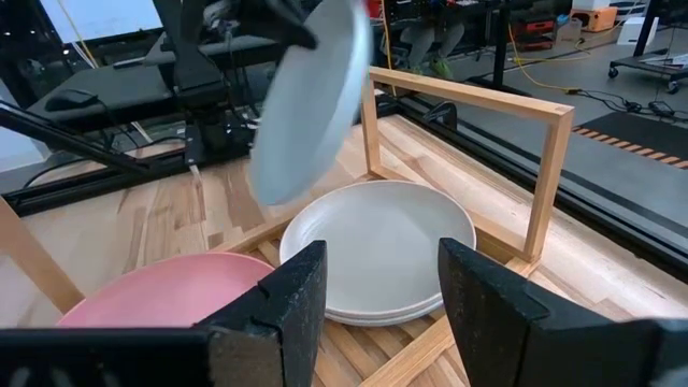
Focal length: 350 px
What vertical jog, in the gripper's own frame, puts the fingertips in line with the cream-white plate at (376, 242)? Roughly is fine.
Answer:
13 centimetres down
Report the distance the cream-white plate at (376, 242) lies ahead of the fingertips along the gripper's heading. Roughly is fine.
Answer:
26 centimetres
